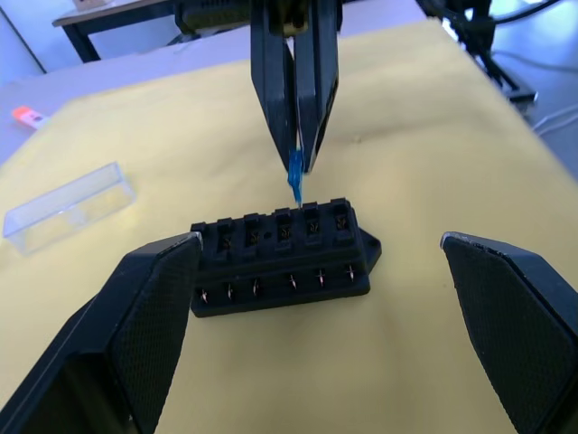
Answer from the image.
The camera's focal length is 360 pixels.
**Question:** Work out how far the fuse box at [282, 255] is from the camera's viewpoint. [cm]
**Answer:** Roughly 16.3 cm

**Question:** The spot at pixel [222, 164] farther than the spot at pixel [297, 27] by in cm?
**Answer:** Roughly 13.6 cm

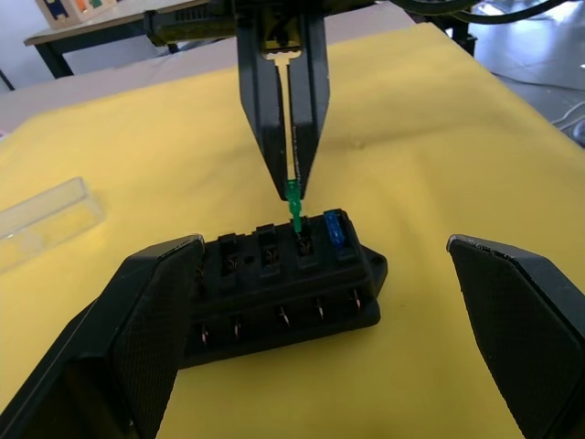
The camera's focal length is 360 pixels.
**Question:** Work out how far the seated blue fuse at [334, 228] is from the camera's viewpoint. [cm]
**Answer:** Roughly 14.3 cm

